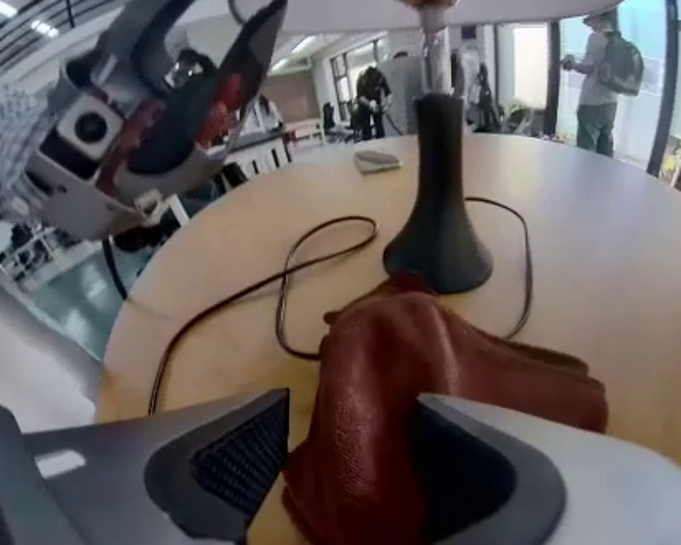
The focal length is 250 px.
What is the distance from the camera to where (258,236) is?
0.991 ft

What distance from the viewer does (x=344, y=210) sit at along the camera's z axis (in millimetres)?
313

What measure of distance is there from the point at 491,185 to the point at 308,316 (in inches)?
12.25

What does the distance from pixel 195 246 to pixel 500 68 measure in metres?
4.53

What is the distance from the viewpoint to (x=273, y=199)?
0.41 m

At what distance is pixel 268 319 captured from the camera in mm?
186

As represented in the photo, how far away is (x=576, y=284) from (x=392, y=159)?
36.7cm

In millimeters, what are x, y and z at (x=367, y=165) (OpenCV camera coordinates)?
(48, -194, 432)

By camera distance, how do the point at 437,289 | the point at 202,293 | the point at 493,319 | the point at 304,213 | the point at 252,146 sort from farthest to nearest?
the point at 252,146, the point at 304,213, the point at 202,293, the point at 437,289, the point at 493,319

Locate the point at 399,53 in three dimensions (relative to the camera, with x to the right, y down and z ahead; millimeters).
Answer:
(1036, -4086, 3690)

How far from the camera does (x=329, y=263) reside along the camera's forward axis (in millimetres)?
229

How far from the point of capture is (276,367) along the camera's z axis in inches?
5.94

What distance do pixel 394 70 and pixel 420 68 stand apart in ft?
1.74

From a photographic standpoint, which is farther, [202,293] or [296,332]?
[202,293]

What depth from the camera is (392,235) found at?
0.807 feet

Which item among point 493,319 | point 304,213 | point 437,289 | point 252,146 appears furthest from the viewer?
point 252,146

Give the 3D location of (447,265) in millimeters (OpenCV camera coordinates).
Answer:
(80, -6, 177)

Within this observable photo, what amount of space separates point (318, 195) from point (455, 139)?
25.6 centimetres

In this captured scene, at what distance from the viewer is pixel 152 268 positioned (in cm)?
30.7

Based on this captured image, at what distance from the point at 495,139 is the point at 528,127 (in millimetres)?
3373

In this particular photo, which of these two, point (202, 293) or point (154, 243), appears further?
point (154, 243)

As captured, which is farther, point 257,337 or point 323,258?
point 323,258

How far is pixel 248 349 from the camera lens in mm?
167
